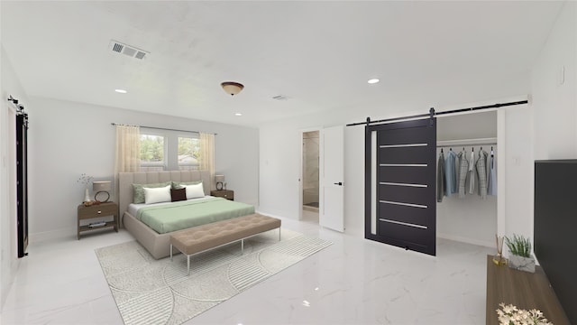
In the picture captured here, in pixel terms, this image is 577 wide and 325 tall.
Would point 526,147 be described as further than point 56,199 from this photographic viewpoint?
No

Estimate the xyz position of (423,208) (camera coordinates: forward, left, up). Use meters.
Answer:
(3.52, -2.01, -0.68)

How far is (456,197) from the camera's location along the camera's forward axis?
4066 millimetres

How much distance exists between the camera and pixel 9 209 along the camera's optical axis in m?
2.60

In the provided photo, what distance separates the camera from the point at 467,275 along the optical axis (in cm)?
278

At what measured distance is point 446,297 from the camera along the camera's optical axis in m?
2.34

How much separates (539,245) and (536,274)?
28 centimetres

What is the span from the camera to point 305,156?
7.34m

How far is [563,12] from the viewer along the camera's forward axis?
165 centimetres

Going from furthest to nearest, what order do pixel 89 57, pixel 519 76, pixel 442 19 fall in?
pixel 519 76 > pixel 89 57 > pixel 442 19

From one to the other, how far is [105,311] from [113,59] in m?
2.45

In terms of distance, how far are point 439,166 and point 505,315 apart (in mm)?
3148

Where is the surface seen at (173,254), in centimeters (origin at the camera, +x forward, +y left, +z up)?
(337, 164, -131)

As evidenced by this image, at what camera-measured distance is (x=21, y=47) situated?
2.19m

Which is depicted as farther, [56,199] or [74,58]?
[56,199]

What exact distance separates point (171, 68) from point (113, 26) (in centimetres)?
81

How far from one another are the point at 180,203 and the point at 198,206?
1.62 ft

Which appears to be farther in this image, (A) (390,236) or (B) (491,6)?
(A) (390,236)

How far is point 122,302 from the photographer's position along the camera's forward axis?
2.22 metres

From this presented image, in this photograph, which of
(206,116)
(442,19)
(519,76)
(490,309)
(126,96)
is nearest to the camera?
(490,309)

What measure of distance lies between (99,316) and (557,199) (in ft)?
11.3

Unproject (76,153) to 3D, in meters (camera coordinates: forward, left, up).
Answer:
(4.29, 3.87, 0.17)

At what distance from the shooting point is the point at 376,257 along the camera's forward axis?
11.0 ft
